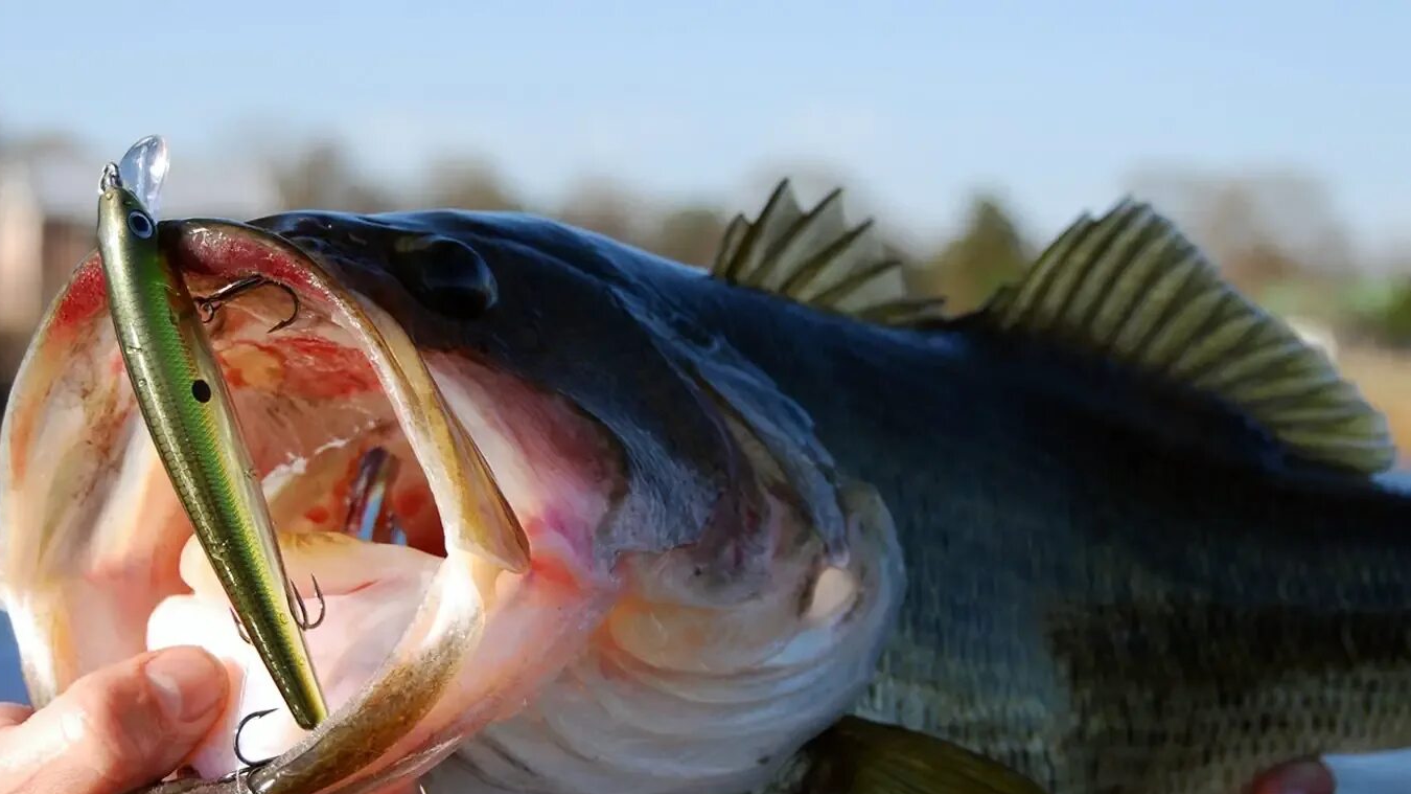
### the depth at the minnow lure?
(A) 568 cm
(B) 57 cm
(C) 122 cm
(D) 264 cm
B

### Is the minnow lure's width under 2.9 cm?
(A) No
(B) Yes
B

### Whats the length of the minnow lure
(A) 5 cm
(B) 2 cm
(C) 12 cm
C

